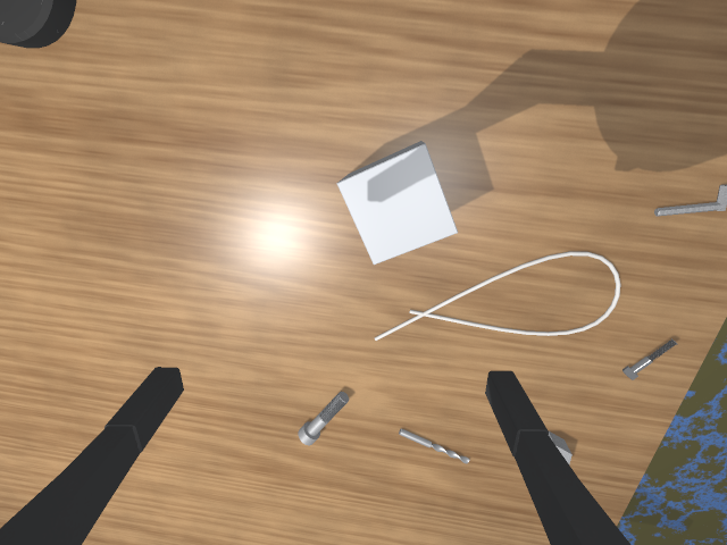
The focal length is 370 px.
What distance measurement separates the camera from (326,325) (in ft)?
1.050

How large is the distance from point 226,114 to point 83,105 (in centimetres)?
11.0

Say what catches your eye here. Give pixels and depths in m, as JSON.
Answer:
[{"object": "bolt", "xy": [322, 419], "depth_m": 0.339}, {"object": "block", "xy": [398, 203], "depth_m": 0.221}, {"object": "hex key", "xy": [698, 208], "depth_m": 0.252}]

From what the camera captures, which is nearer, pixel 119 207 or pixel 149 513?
pixel 119 207

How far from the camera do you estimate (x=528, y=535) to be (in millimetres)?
385

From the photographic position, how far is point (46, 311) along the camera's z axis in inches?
13.60

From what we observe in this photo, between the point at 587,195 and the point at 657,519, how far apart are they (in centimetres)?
151.2

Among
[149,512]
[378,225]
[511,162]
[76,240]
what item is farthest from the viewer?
[149,512]

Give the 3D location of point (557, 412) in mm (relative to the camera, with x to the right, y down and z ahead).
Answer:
(172, 124, 328)

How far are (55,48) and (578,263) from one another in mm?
410

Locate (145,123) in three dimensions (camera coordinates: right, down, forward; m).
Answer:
(-0.161, -0.111, 0.274)

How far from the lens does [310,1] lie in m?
0.236

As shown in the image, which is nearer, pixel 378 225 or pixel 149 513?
pixel 378 225

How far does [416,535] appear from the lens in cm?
40.3

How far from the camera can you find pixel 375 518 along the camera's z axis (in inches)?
15.74

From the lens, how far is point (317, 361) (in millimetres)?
334

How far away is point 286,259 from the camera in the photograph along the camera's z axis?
302 mm

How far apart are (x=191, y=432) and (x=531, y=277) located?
1.180ft
